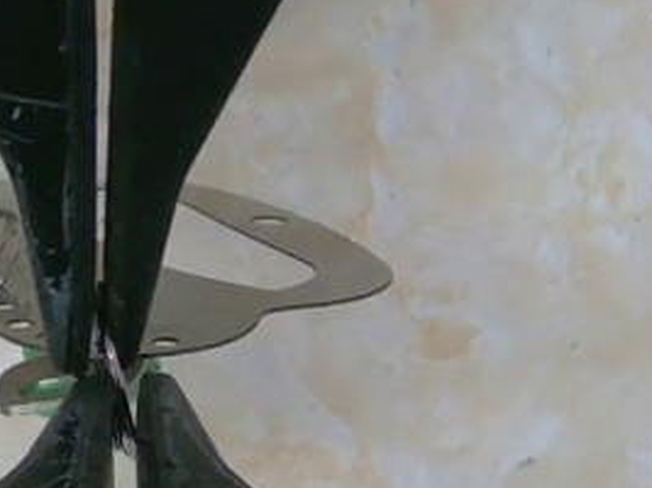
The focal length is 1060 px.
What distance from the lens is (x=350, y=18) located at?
33.3cm

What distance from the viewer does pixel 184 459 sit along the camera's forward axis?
10.7 centimetres

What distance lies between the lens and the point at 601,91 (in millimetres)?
364

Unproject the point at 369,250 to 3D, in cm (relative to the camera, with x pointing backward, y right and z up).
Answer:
(-35.2, 1.3, -0.2)

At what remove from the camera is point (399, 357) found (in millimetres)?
364

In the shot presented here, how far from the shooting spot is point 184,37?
0.10 metres

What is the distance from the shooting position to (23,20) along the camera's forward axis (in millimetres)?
92

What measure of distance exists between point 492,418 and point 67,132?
0.30 meters

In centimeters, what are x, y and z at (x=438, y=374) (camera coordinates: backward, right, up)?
(-37.0, 3.6, -4.4)

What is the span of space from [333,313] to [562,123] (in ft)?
0.32

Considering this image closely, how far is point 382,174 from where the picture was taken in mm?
348

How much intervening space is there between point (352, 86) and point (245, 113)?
1.39 inches

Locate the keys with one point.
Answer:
(269, 267)

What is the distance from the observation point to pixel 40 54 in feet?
0.31
